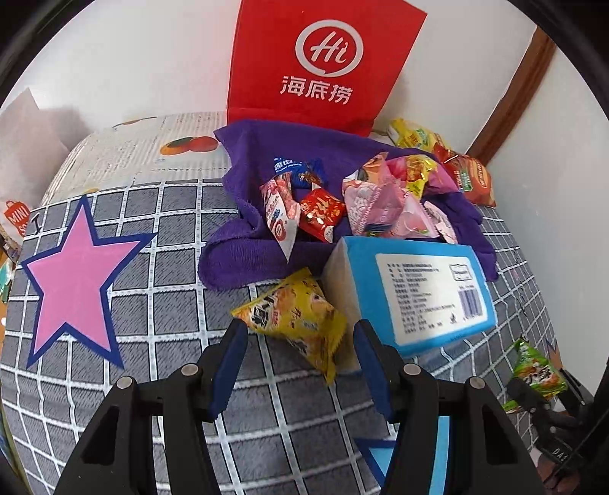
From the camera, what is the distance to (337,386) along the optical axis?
0.156 m

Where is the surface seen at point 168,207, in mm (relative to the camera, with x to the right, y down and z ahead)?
(-130, -56, 198)

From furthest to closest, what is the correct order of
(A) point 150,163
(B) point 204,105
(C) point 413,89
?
(C) point 413,89, (B) point 204,105, (A) point 150,163

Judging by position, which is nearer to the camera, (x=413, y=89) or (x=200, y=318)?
(x=200, y=318)

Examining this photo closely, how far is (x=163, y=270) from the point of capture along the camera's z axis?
169 mm

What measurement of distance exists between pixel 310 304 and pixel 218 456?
0.123m

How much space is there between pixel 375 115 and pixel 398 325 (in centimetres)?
31.4

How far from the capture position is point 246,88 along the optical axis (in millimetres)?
225

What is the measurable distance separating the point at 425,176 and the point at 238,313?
273mm

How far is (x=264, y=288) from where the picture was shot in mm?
184

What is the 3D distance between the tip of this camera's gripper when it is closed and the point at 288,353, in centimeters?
4.4

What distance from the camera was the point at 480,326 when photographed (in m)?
0.149

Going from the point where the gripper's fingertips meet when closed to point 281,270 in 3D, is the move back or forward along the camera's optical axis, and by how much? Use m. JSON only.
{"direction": "forward", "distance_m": 0.049}

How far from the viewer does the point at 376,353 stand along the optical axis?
86mm

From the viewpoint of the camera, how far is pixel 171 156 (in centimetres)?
24.3

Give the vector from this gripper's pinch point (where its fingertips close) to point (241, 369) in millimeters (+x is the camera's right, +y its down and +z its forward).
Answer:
(-41, 38, 18)

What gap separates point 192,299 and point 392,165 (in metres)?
0.306

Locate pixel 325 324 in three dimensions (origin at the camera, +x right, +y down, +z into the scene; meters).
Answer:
(0.013, 0.032, 0.120)

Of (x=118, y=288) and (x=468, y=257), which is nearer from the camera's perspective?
(x=118, y=288)

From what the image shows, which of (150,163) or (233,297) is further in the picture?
(150,163)

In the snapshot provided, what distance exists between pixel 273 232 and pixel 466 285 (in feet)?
0.541

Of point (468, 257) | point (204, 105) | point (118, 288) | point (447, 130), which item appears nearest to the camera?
point (118, 288)

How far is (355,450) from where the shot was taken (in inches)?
5.11

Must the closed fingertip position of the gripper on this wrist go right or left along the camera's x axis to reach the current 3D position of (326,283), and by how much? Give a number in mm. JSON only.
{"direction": "right", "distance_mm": 20}

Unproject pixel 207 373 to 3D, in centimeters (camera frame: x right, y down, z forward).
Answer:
(-3.4, 3.9, 7.3)

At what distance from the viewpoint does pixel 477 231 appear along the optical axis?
268mm

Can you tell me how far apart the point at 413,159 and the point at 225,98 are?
319 millimetres
